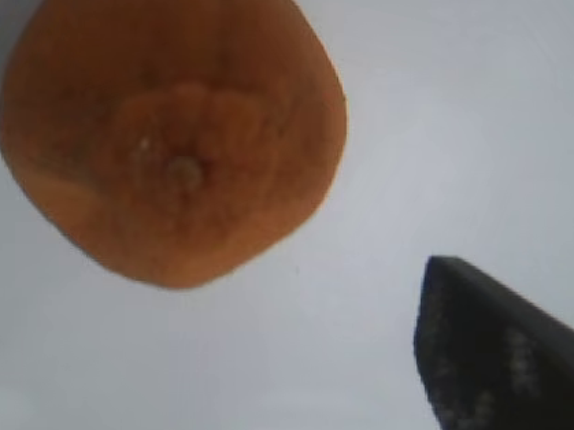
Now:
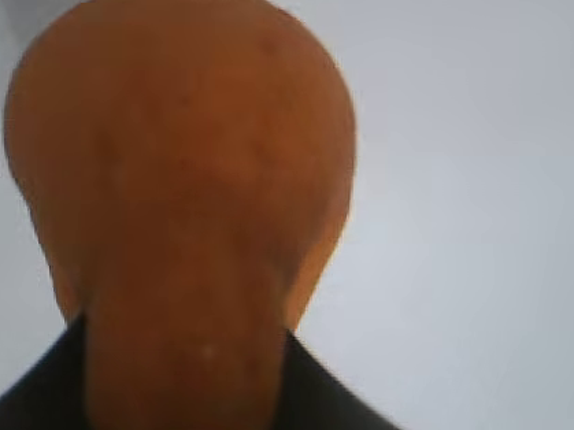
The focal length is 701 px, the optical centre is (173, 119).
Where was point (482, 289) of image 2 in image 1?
out of view
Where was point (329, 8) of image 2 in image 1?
out of view
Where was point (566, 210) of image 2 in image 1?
out of view
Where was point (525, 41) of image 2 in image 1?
out of view
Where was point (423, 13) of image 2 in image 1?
out of view
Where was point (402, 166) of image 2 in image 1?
out of view
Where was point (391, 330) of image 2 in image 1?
out of view
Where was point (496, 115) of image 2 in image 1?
out of view
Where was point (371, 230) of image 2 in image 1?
out of view
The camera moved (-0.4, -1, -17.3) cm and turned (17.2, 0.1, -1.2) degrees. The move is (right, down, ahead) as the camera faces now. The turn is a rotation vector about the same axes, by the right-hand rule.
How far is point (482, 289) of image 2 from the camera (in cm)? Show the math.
Same point in image 1: out of view, so can't triangulate
Depth ≈ 31.8 cm
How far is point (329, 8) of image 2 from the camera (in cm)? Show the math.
Same point in image 1: out of view, so can't triangulate
Depth ≈ 31.4 cm
